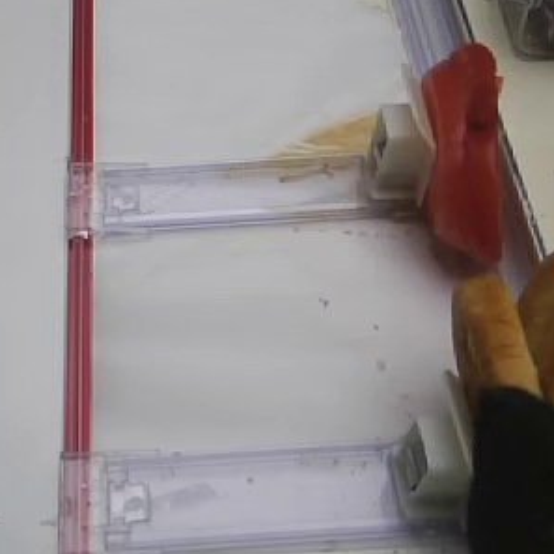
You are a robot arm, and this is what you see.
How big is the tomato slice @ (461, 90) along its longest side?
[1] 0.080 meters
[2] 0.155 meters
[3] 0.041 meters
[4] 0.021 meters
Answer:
[1]
